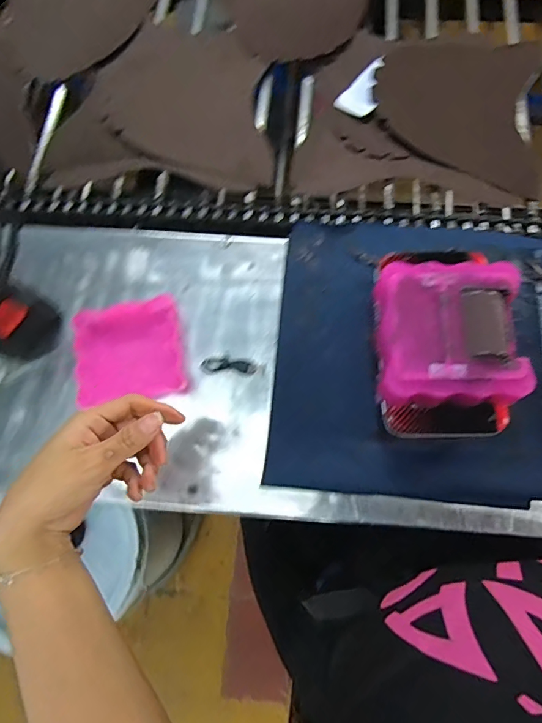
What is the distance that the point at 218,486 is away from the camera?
44.5 cm

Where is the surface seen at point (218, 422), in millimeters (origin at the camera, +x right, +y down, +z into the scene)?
(-52, 61, 464)

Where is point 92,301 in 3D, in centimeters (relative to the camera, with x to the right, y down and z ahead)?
(-19.3, -6.8, 50.1)

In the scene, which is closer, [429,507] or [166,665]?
[429,507]

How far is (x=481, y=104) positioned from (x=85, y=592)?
2.183 ft

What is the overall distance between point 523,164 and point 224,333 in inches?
16.98

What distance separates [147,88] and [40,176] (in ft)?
0.598

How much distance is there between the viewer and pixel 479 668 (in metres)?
0.194

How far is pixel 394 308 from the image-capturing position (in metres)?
0.327

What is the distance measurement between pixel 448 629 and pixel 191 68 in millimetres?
675

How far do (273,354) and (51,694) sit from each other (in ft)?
1.004

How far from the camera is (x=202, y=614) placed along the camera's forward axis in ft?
3.720

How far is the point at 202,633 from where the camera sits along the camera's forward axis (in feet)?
3.671

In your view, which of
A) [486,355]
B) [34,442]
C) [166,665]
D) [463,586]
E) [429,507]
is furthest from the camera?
[166,665]

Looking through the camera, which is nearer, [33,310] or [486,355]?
[486,355]

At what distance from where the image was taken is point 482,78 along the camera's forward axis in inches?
20.81

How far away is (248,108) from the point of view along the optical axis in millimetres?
566

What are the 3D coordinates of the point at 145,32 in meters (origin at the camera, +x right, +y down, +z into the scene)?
(-0.175, -0.465, 0.616)

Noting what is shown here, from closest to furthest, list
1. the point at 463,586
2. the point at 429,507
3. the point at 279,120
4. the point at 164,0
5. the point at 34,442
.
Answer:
the point at 463,586 → the point at 429,507 → the point at 34,442 → the point at 279,120 → the point at 164,0

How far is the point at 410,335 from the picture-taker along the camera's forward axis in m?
0.320

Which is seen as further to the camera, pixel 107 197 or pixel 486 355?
pixel 107 197

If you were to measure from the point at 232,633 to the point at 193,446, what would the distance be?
803 mm

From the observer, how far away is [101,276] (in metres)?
0.512
